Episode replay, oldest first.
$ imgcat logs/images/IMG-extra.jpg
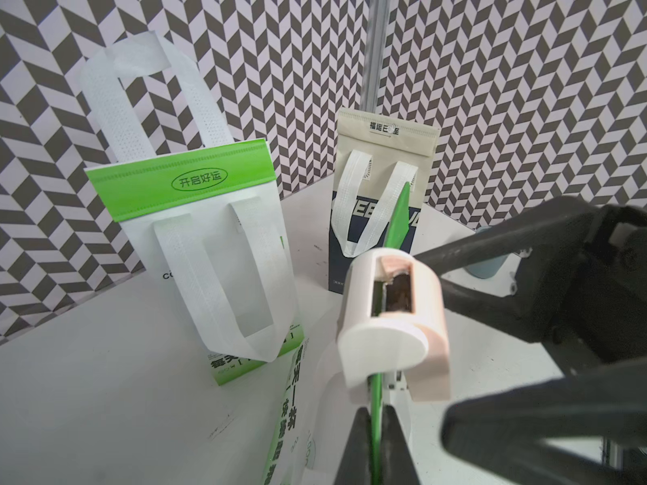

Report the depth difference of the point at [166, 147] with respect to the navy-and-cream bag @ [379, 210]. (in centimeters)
Looks like 13.5 cm.
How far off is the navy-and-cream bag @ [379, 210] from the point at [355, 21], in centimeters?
Approximately 47.9 cm.
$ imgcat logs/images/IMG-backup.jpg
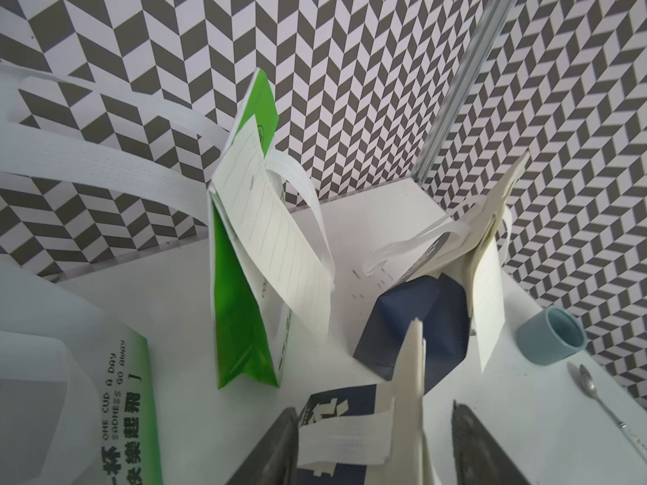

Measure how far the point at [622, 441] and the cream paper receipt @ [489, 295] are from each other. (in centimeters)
Just about 43.9 cm.
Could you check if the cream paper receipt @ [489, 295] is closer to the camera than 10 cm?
Nope
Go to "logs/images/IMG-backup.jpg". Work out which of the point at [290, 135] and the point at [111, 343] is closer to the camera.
The point at [111, 343] is nearer.
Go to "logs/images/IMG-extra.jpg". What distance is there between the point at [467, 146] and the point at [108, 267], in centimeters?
roughly 72.4 cm
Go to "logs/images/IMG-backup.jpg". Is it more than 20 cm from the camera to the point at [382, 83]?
Yep
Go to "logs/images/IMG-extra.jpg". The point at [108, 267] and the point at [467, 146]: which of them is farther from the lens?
The more distant is the point at [467, 146].
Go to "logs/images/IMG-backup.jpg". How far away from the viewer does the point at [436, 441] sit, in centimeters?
Somewhere near 30.7 cm.
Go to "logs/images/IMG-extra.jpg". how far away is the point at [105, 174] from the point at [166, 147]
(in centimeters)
Somewhere around 28.7 cm.
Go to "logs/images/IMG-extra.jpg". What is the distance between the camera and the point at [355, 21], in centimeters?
Somewhere near 59.4 cm.
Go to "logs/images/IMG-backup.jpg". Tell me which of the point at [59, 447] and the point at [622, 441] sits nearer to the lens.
The point at [59, 447] is in front.
